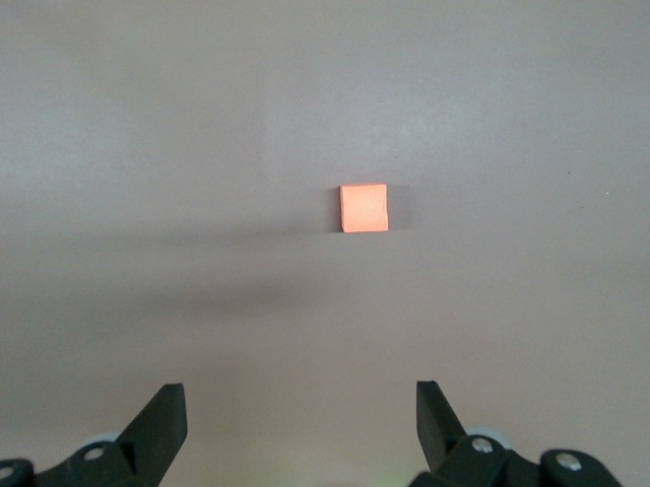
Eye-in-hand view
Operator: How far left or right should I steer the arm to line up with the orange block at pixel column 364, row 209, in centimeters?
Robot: right 7 cm
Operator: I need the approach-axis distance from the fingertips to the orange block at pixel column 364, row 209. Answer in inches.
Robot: about 16 in
